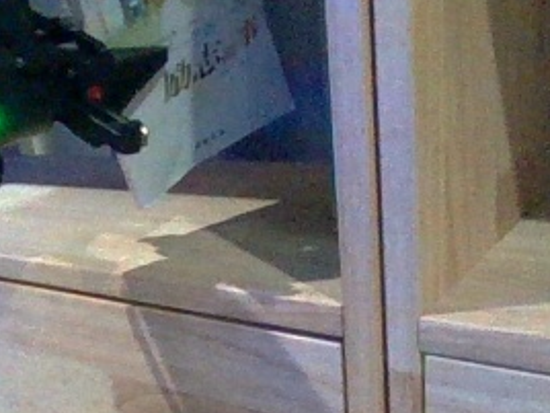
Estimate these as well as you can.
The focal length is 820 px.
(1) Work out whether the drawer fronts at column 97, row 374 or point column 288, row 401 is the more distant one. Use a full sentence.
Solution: Comparing how far the drawer fronts at column 97, row 374 and point column 288, row 401 are from the camera, the farther is the drawer fronts at column 97, row 374.
